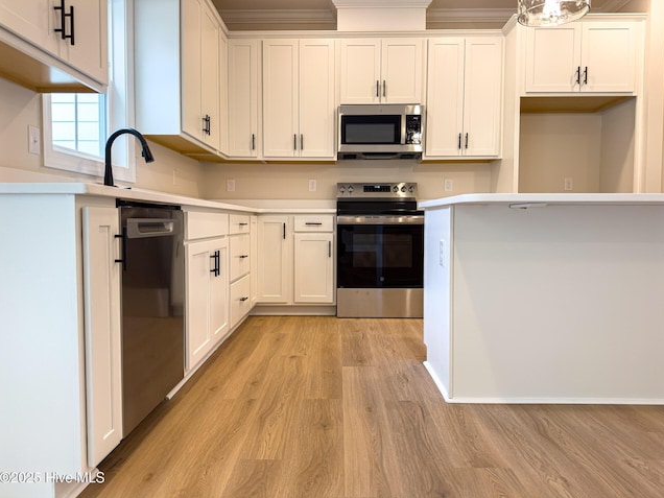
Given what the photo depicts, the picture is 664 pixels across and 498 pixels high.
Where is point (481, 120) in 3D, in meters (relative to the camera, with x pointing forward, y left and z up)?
(3.50, -1.28, 1.10)

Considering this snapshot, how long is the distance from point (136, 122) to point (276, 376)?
1.73 metres

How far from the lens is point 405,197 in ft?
12.1

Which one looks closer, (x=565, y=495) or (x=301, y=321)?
(x=565, y=495)

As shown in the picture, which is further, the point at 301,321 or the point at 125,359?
the point at 301,321

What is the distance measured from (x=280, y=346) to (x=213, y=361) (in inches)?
17.8

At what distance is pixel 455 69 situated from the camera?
346 centimetres

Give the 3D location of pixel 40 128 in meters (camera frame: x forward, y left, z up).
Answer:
(1.69, 1.20, 0.49)

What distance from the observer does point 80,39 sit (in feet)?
4.75

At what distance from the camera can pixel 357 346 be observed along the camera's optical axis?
104 inches

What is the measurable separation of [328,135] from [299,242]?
0.96 metres

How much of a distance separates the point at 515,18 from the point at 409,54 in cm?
84

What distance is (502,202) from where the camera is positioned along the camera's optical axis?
1.57m

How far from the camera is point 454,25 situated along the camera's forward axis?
12.8 ft

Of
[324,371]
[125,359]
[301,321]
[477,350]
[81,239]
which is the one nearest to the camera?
[81,239]

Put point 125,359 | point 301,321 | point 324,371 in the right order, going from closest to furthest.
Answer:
1. point 125,359
2. point 324,371
3. point 301,321

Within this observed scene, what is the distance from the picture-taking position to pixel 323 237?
3.46 m

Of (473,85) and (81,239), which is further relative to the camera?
(473,85)

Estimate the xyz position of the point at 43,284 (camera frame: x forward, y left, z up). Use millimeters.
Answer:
(1061, 747, -92)

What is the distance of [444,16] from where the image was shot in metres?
3.86

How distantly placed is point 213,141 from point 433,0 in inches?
92.9

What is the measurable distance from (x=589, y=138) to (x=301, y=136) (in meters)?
2.62

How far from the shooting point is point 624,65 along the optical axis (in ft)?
10.6
